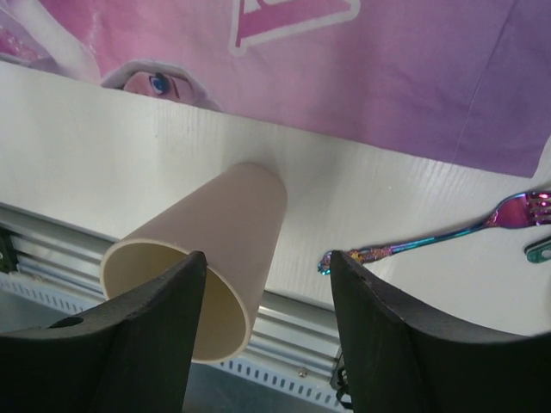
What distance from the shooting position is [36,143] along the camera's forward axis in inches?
12.54

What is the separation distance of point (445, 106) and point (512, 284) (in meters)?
0.15

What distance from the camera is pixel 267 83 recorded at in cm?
22.5

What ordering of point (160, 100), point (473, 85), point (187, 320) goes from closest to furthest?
point (187, 320) → point (473, 85) → point (160, 100)

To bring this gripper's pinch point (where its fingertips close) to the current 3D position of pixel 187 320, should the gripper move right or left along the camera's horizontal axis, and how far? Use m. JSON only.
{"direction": "left", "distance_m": 0.026}

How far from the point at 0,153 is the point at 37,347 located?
0.40 metres

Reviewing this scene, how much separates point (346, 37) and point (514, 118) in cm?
10.8

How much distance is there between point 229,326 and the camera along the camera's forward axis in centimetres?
19.1

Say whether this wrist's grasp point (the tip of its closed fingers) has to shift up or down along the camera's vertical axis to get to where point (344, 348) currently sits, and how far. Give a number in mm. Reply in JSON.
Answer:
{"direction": "down", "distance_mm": 30}

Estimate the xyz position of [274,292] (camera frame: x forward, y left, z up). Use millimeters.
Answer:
(330, 1, -82)

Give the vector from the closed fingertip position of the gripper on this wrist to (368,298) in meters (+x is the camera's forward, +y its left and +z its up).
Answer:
(-0.057, -0.029, -0.004)

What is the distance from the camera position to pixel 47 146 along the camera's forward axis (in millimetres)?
317

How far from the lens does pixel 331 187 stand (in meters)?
0.26

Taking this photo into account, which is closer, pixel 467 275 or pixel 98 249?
pixel 467 275

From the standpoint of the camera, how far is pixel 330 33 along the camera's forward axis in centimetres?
20.0

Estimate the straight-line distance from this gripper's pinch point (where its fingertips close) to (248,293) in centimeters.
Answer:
3.0

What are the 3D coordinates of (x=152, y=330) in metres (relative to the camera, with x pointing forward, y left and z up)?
(0.081, 0.030, -0.030)

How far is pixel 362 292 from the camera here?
0.10 meters

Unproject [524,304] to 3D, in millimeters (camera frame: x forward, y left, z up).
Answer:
(259, -193, -74)

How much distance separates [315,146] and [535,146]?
13.3 cm

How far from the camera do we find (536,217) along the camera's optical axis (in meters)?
0.22

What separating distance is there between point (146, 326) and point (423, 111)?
196mm

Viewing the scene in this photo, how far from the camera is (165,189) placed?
303 mm

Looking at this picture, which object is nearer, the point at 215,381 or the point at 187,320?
the point at 187,320

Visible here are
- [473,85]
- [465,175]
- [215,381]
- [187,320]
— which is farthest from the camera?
[215,381]

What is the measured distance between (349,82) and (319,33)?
0.03 metres

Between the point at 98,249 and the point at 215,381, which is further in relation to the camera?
the point at 215,381
